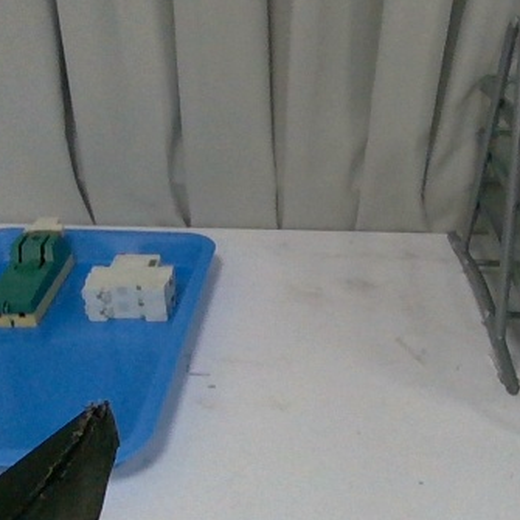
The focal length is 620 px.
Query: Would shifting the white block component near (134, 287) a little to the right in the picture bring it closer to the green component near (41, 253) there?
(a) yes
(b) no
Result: (b)
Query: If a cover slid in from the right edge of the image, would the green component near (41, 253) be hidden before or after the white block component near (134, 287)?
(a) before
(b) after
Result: (b)
